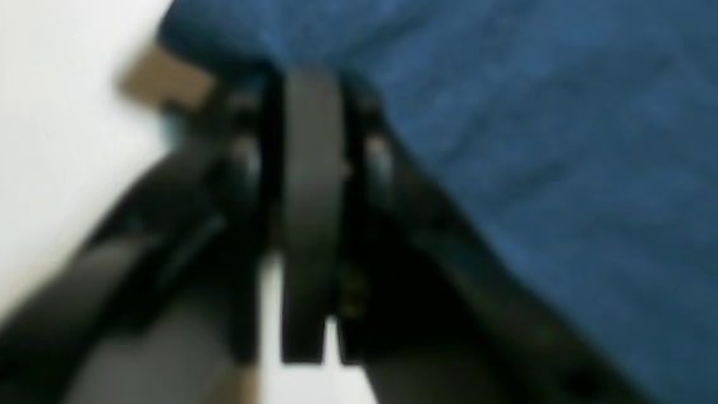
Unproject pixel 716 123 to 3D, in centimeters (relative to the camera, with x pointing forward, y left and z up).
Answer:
(16.7, -8.1, 1.8)

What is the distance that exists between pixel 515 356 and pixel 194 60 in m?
0.089

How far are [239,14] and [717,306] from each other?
0.121 m

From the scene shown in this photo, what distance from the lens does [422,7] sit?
0.143 metres

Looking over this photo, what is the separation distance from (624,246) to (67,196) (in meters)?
0.116

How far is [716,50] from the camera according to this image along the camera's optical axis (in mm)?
170

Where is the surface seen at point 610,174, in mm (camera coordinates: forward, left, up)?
(156, -54, 6)

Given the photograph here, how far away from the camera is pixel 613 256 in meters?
0.155

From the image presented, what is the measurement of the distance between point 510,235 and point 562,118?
1.12 inches

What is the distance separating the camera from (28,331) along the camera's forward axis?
0.065 metres

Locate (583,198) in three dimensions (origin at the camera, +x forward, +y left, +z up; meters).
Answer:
(0.154, -0.047, 0.001)

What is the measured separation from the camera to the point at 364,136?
0.102m

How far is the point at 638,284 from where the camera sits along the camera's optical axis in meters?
0.157

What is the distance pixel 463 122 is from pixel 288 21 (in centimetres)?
4.2

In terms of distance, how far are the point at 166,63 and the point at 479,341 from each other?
9.0 cm

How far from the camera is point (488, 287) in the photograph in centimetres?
7.8

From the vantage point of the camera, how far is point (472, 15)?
147 millimetres

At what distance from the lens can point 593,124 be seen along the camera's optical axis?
15.6 centimetres
